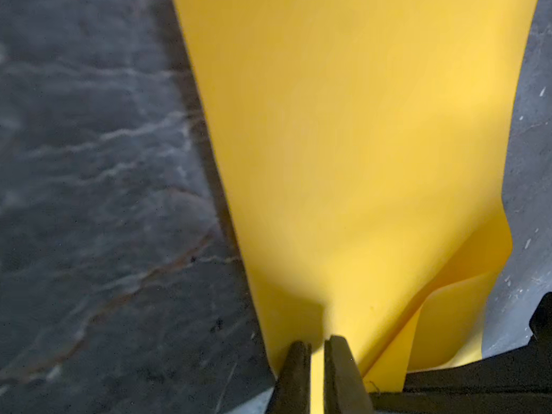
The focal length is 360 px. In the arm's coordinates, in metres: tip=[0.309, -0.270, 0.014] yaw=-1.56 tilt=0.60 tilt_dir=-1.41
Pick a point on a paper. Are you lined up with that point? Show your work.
Paper: at (349, 104)
Going straight down, the gripper lands at: (304, 354)
Gap right in the picture: about 0.009 m
Gap up in the picture: about 0.065 m
Picture right, in the arm's axes = (cos(yaw), sin(yaw)) = (cos(-1.56), sin(-1.56)) = (0.011, -1.000)
Picture up, in the arm's axes = (-sin(yaw), cos(yaw)) = (1.000, 0.011)
Move = gap right * picture right + gap up * picture up = 0.009 * (0.011, -1.000) + 0.065 * (1.000, 0.011) = (0.065, -0.008) m
Goal = tip + move = (0.309, -0.270) + (0.065, -0.008) = (0.374, -0.278) m
Distance to move = sqrt(0.065^2 + (-0.008)^2) = 0.065 m
Lined up (within 0.02 m)? 0.065 >= 0.02, so no
